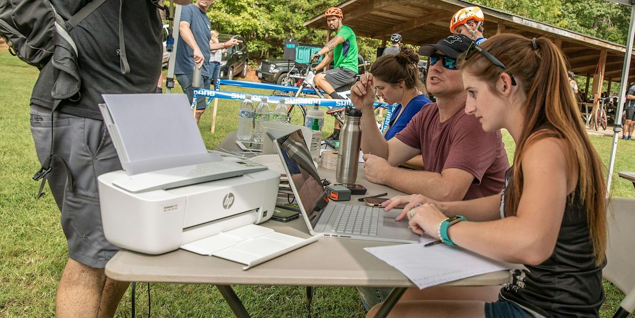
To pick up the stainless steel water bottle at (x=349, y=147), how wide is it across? approximately 0.06 meters
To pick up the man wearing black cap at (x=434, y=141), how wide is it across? approximately 0.49 meters
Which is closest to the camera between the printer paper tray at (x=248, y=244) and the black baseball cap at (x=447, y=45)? the printer paper tray
